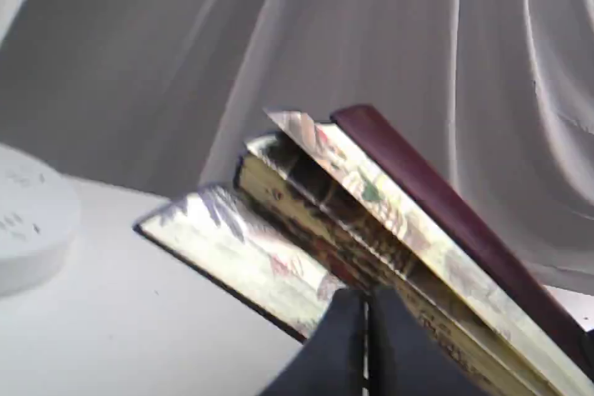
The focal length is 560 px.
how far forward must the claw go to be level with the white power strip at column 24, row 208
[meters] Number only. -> 0.227
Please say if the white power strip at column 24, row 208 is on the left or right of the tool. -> left
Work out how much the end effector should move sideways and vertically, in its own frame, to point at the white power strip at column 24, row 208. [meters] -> left 0.209, down 0.061
